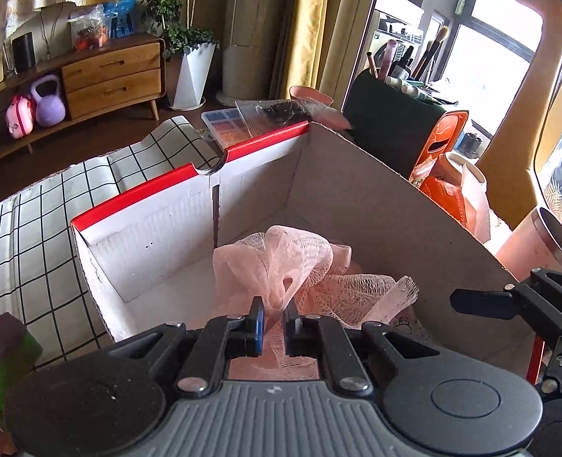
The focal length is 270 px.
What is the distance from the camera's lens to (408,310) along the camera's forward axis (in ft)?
0.719

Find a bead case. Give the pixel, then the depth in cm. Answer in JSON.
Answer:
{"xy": [224, 127], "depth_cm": 34.8}

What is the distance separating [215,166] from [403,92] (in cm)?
27.1

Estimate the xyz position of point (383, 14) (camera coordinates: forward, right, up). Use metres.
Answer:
(1.197, 0.622, 1.294)

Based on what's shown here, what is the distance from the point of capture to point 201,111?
146.3cm

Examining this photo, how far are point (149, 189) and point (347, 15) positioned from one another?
1539 millimetres

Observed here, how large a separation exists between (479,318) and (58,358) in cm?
36.8

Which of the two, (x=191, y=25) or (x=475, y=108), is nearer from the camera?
(x=191, y=25)

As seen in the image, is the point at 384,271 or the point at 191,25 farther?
the point at 191,25

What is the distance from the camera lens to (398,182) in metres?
0.206

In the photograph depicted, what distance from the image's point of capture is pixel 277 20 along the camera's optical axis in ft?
3.827

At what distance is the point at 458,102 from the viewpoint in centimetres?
33.5

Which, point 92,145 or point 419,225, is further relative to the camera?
point 92,145

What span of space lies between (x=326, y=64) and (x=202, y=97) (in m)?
0.767

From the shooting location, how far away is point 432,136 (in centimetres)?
30.9

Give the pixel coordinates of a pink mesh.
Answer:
(298, 268)

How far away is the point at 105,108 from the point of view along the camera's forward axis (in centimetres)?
108.7

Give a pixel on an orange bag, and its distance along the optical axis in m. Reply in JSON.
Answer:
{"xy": [445, 198], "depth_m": 0.275}

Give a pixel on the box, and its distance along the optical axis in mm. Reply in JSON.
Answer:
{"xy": [367, 213], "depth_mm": 240}

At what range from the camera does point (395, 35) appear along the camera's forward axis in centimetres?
137.7

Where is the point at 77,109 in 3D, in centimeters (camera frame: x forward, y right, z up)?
(98.2, -99.3, 59.5)
